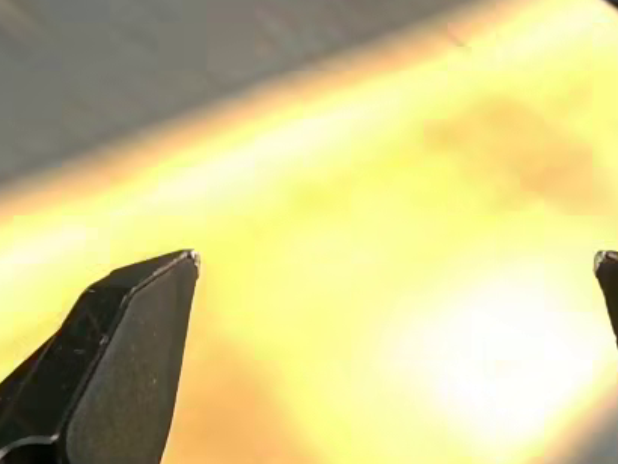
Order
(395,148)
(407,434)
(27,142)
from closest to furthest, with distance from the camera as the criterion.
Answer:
(407,434), (27,142), (395,148)

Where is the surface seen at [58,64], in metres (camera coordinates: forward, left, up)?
(0.325, 0.132, 0.089)

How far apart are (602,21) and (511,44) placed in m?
0.126

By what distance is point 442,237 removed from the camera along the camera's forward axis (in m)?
0.371

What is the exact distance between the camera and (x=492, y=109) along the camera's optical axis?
18.11 inches

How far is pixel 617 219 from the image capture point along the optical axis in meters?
0.400

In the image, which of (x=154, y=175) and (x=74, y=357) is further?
(x=154, y=175)

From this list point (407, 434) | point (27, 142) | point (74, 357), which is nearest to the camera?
point (74, 357)

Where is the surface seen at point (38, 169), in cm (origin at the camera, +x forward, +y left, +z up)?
(36.2, 15.8, 3.7)

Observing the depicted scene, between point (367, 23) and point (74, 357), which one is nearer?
point (74, 357)

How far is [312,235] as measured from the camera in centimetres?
36.3

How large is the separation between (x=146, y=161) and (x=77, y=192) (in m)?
0.046

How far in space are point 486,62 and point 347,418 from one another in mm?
341

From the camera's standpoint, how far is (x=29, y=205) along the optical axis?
1.179ft

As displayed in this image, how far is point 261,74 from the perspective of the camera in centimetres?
43.1

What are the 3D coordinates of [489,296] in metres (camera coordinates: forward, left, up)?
(0.346, -0.106, -0.038)

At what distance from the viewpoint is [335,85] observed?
0.458m

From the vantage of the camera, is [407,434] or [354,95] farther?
[354,95]

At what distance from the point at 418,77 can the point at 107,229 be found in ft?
0.872

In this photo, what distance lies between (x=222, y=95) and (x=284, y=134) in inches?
2.00

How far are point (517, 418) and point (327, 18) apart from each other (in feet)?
0.988

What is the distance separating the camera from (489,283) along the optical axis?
35.1 centimetres

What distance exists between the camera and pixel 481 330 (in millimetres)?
331
